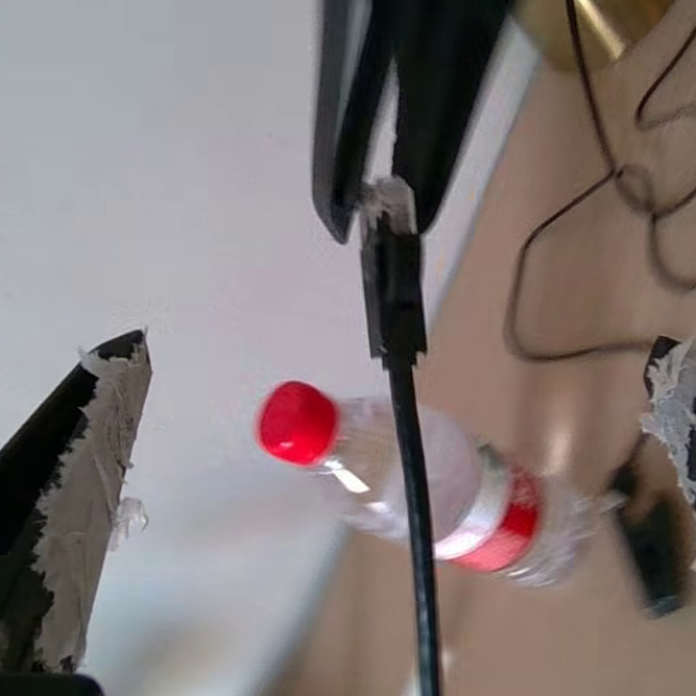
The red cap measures 3.1 centimetres across.
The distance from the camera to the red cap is 26.6 centimetres.
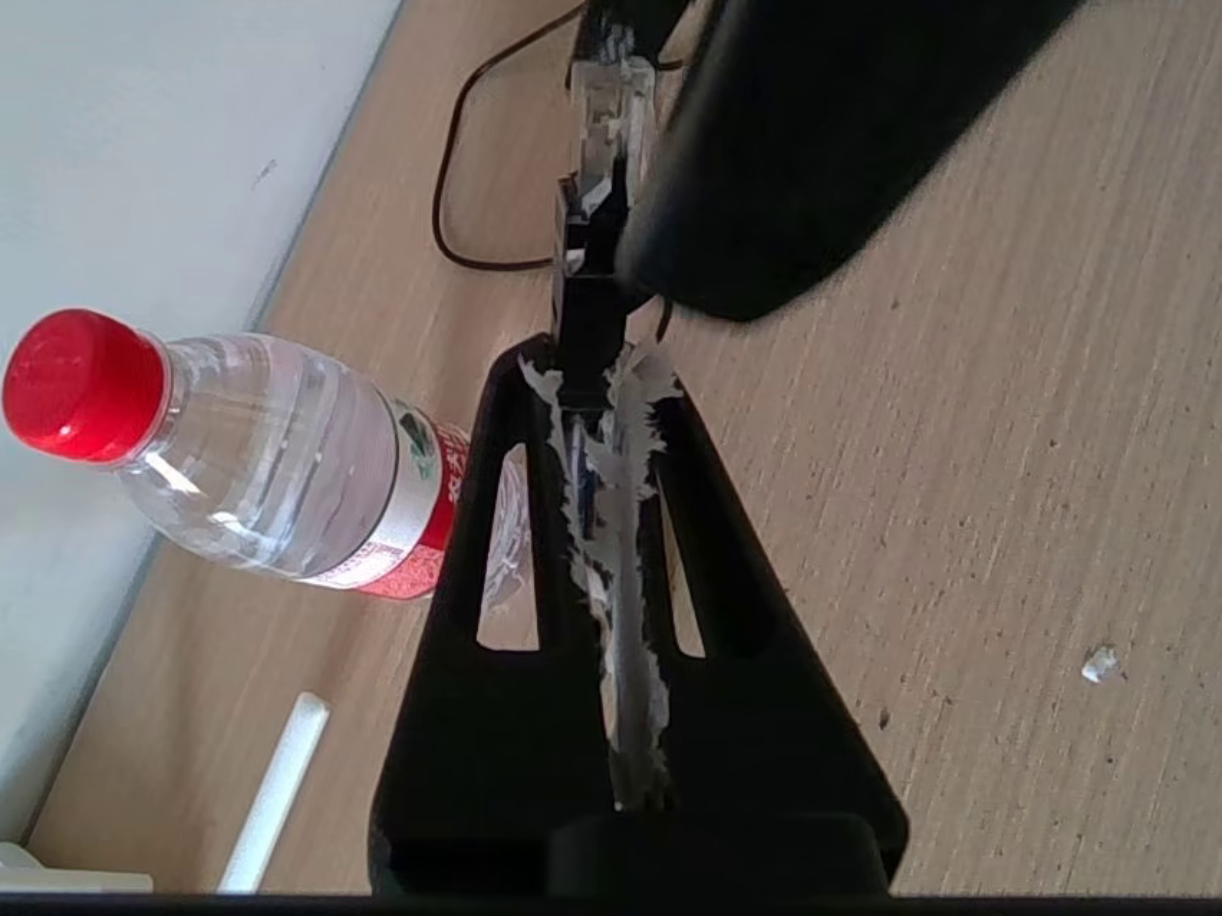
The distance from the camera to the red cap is 19.6 centimetres.
